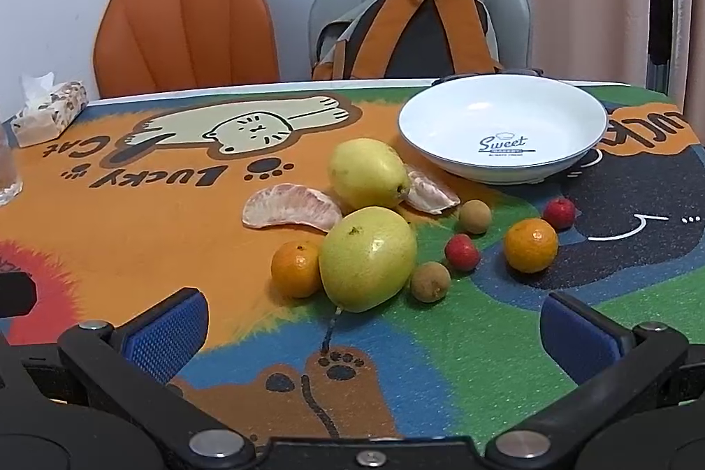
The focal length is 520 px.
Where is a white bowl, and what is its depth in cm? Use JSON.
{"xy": [502, 128], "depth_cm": 53.7}
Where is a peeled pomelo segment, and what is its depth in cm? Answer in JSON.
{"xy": [284, 203], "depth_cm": 45.1}
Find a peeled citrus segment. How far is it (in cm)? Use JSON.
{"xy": [432, 197], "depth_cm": 42.8}
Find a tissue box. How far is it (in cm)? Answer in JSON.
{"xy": [43, 121], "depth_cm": 70.8}
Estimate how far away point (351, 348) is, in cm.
32.2
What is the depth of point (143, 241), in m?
0.455
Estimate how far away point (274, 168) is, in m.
0.541
